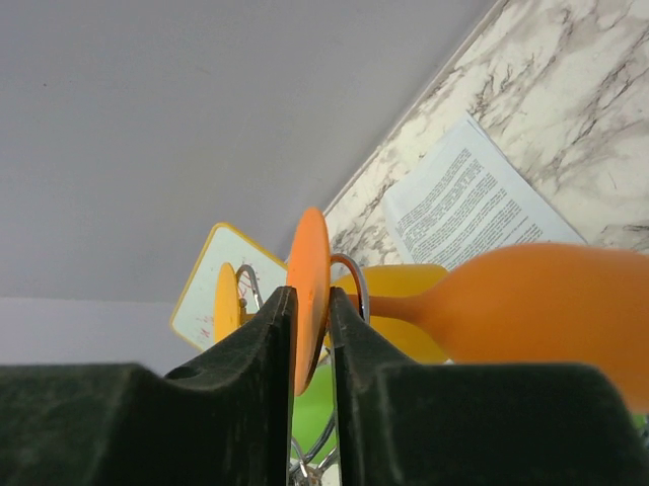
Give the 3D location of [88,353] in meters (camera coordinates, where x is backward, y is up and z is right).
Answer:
(-0.846, -0.232, -0.514)

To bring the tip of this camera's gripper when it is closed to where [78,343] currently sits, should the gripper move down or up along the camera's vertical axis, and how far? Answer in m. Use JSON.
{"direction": "down", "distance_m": 0.192}

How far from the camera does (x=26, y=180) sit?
60.5 cm

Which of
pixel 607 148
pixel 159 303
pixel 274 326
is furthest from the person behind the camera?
pixel 159 303

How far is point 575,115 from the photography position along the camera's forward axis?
16.57 inches

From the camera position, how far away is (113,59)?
49.2 cm

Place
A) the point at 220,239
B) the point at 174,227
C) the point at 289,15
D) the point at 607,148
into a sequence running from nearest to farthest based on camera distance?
the point at 607,148 < the point at 289,15 < the point at 220,239 < the point at 174,227

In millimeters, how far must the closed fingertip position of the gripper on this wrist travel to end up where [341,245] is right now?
613

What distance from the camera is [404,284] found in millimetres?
292

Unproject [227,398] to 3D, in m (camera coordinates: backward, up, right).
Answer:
(-0.049, -0.019, -0.012)

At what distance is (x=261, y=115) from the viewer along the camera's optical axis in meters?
0.61

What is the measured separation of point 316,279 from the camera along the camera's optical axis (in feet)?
0.51

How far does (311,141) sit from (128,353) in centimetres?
63.4

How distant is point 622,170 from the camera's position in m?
0.38

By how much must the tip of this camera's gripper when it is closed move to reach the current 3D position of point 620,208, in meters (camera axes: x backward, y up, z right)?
(-0.223, 0.055, 0.283)

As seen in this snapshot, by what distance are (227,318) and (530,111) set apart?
0.42 metres

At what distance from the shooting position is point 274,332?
0.10m

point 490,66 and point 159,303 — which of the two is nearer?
point 490,66

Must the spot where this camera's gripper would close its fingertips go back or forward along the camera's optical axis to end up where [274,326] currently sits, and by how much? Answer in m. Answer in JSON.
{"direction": "back", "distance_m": 0.047}

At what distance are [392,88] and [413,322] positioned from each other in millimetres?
525

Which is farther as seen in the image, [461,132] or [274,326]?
[461,132]

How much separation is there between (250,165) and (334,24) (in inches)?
10.57

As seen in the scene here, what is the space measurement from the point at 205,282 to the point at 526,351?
0.62 m

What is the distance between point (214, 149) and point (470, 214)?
407 mm

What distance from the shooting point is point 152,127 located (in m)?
0.58

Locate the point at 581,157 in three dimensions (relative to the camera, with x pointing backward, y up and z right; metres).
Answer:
(-0.409, 0.092, 0.264)

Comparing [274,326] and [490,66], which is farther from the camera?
[490,66]
